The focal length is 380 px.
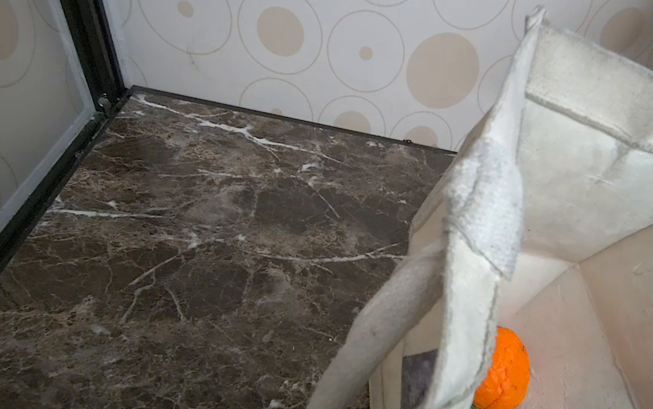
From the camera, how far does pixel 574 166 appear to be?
0.578ft

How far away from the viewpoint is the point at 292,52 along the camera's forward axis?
53.9 centimetres

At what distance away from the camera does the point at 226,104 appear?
571 millimetres

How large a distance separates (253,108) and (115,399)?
1.289 feet

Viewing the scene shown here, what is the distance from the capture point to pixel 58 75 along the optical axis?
1.724ft

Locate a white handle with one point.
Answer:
[337, 394]

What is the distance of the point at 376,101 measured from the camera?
57.2 cm

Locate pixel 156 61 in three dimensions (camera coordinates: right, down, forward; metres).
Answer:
(-0.213, -0.175, 0.570)

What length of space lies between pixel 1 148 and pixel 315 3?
13.96 inches

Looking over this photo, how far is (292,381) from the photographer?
1.067ft

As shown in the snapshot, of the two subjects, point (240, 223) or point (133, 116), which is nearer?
point (240, 223)

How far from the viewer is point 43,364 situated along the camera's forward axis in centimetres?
32.4

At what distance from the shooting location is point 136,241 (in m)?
0.40

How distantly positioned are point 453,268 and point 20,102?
0.52 metres

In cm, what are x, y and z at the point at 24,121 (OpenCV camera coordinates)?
(-30.6, -8.0, 48.0)

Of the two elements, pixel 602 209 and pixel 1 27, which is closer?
pixel 602 209

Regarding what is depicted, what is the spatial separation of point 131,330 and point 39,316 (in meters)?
0.07

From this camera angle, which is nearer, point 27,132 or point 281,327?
point 281,327
